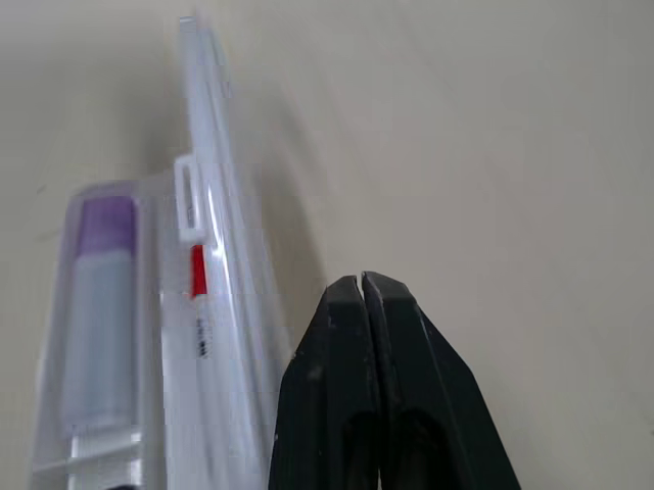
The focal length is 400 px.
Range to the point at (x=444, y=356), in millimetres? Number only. 66
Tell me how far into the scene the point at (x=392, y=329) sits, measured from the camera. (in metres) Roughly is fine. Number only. 0.07
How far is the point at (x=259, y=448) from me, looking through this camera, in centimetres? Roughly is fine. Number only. 8
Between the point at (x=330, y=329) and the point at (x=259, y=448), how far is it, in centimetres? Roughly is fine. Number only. 3
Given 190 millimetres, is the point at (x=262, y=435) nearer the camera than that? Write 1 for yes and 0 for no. 1
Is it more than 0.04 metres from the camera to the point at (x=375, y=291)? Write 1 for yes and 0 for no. 1
